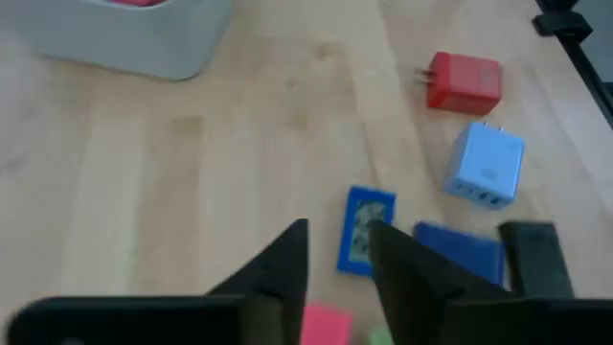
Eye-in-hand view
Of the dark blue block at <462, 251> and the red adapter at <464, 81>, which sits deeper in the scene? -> the red adapter
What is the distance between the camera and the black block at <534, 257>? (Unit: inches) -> 8.5in
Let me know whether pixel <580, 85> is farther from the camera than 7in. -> yes
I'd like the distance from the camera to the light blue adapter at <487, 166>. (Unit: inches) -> 9.2in
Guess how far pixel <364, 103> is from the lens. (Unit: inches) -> 11.3in
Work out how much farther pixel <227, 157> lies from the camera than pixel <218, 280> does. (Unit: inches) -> 1.6in
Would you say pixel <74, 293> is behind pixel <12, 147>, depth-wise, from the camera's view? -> no
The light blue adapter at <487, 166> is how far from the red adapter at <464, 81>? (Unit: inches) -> 3.3in
